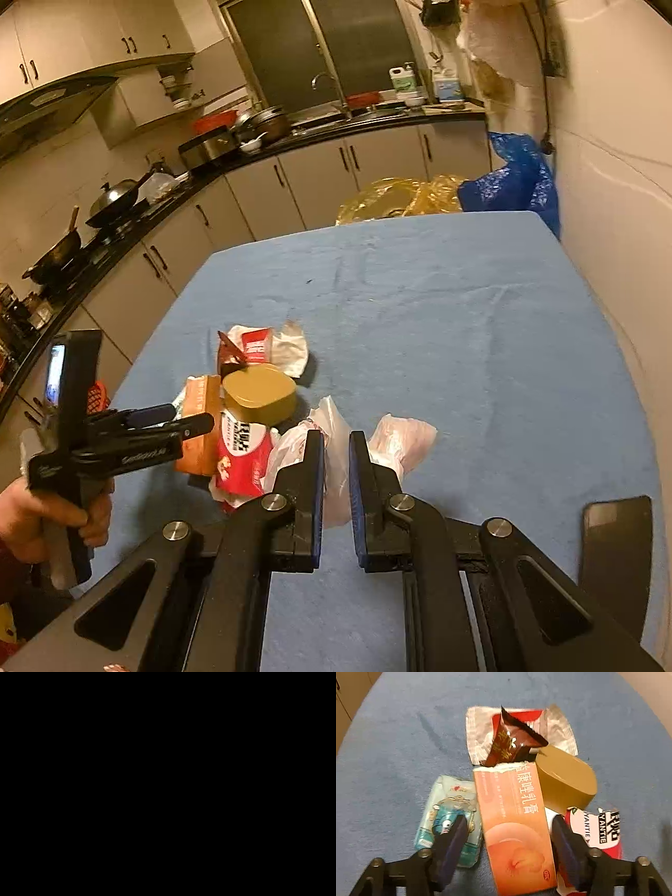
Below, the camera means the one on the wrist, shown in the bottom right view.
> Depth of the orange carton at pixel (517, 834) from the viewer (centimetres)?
About 11.5 cm from the camera.
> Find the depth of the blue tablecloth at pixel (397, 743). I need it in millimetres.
It's about 195 mm away.
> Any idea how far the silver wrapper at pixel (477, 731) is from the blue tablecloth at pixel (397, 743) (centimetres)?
About 11.1 cm, straight-line.
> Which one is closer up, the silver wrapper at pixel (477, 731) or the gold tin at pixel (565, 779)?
That's the gold tin.
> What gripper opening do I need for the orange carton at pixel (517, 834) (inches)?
1.8 in
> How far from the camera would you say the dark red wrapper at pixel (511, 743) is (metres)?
Around 0.150 m.
